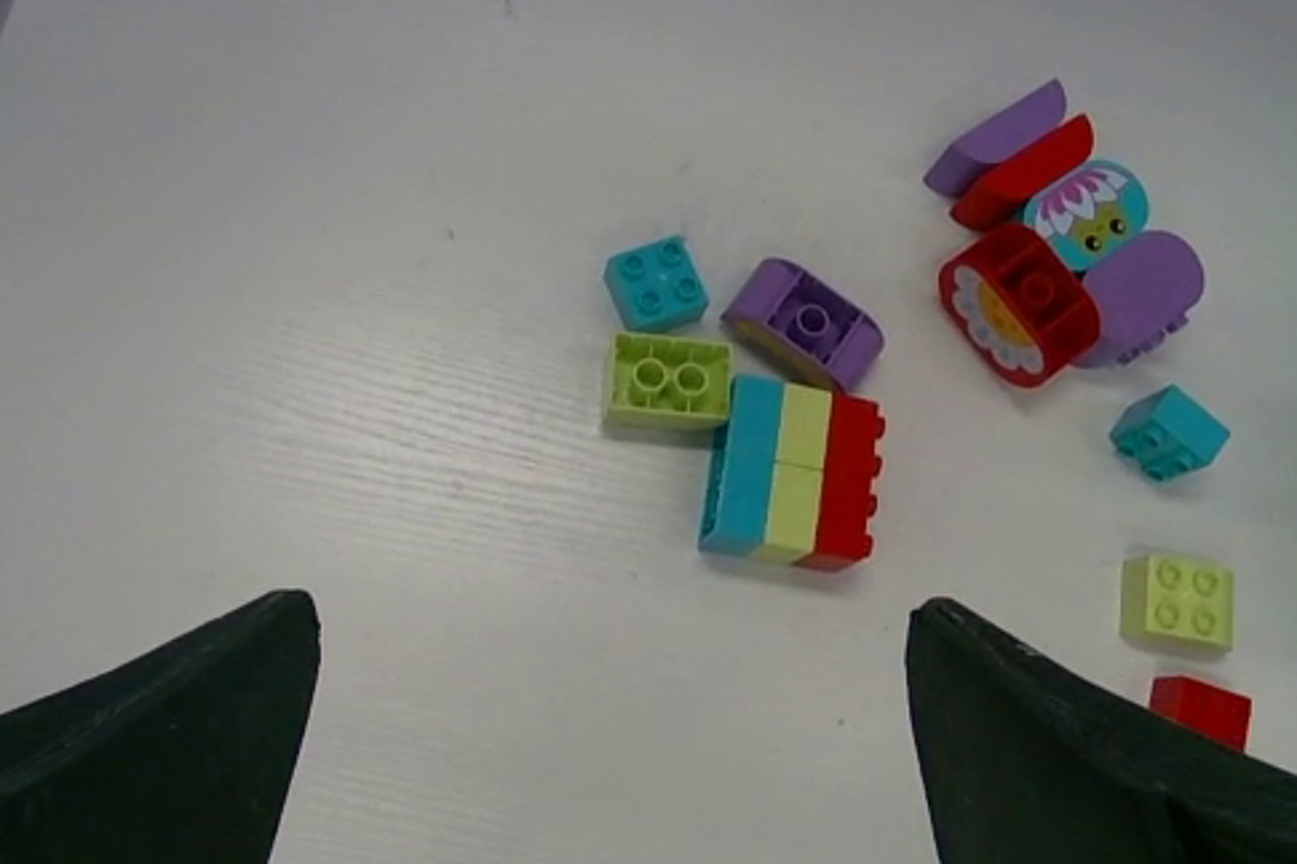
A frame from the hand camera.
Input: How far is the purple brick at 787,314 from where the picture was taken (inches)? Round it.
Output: The camera is 17 in from the purple brick at 787,314.
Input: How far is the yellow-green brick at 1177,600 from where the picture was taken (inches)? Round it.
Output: The camera is 16 in from the yellow-green brick at 1177,600.
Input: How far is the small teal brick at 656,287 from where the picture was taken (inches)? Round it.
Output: The camera is 16 in from the small teal brick at 656,287.
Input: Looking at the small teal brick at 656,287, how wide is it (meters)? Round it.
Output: It measures about 0.03 m.
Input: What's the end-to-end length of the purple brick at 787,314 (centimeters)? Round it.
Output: It comes to about 6 cm.
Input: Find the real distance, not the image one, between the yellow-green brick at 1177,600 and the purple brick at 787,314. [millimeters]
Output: It's about 194 mm.
